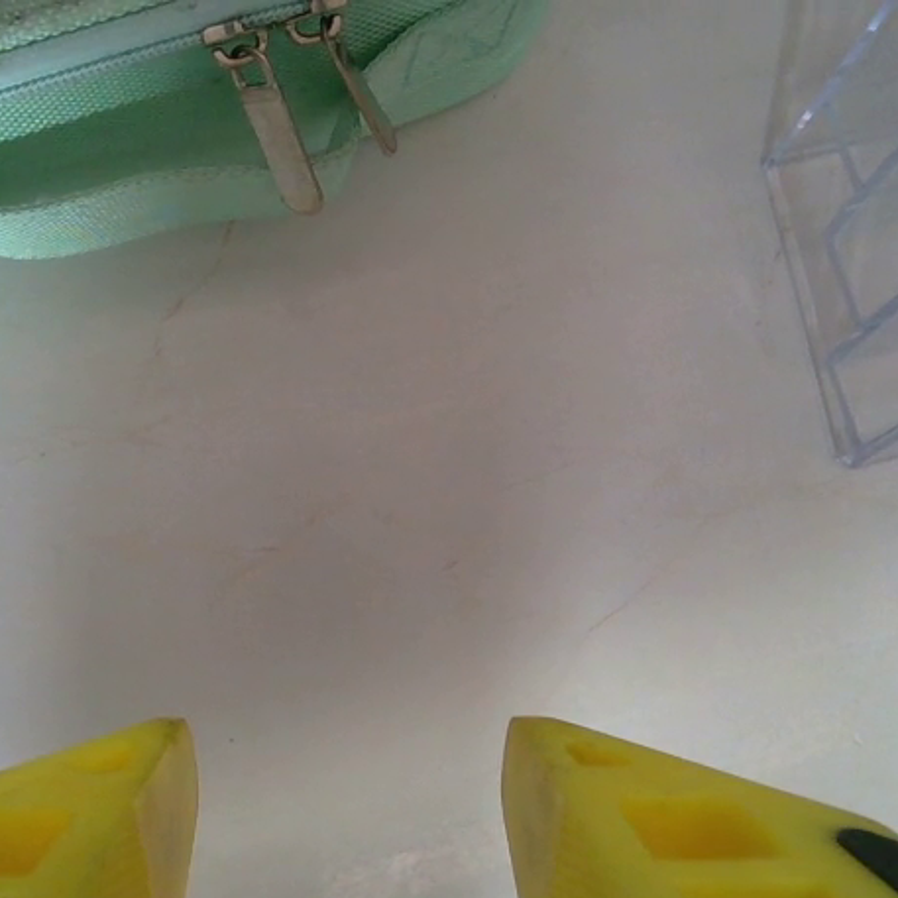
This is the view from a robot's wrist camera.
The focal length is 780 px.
the mint-green zip case at pixel column 2, row 118 L/R = left
EE vertical move in image to aim at the mint-green zip case at pixel column 2, row 118 = up
